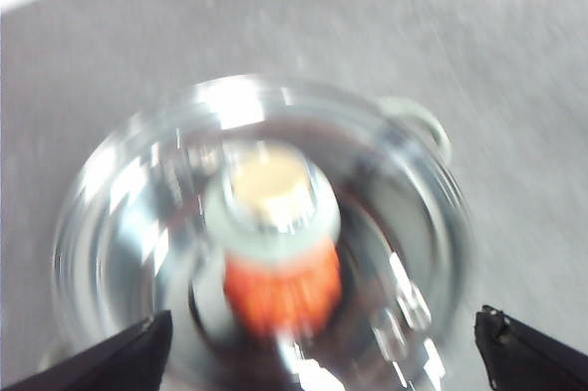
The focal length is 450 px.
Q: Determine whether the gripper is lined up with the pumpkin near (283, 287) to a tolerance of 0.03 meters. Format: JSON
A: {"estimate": false}
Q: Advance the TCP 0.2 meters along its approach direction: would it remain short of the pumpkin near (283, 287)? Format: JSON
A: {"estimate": false}
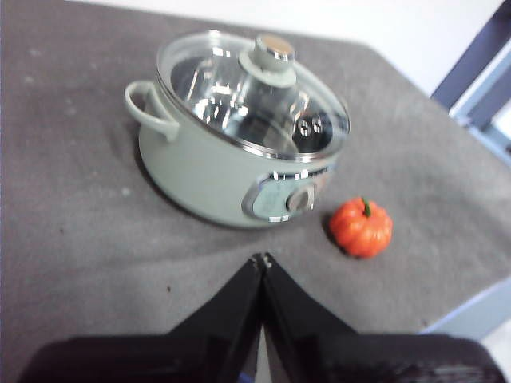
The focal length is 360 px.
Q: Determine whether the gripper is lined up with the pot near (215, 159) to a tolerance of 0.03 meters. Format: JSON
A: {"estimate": false}
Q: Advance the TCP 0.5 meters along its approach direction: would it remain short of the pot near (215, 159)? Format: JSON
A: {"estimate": false}
